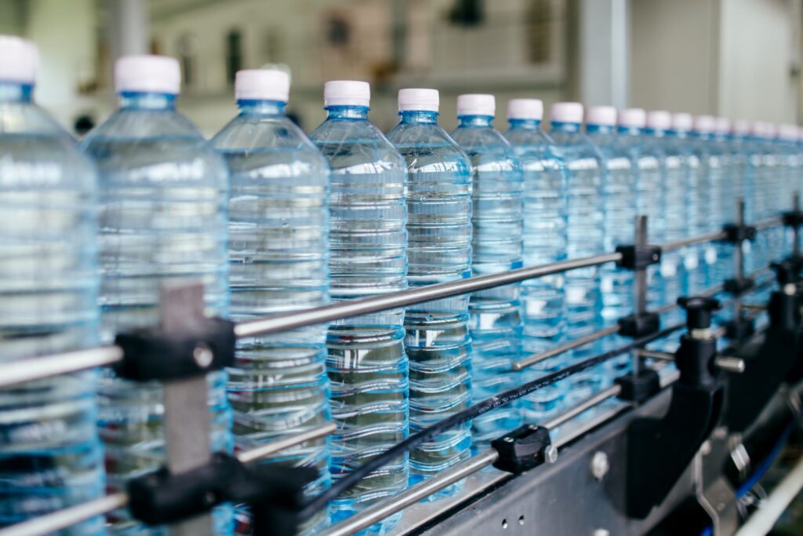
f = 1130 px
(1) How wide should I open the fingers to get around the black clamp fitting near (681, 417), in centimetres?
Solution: approx. 6.5 cm
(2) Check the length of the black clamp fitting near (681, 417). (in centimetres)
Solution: approx. 18.9 cm
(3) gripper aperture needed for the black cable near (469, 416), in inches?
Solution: approx. 0.3 in
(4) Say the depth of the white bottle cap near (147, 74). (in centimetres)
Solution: approx. 58.5 cm
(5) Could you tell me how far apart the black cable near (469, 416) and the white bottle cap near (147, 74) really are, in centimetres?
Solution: approx. 28.9 cm
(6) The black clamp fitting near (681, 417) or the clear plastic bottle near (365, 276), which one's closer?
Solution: the clear plastic bottle
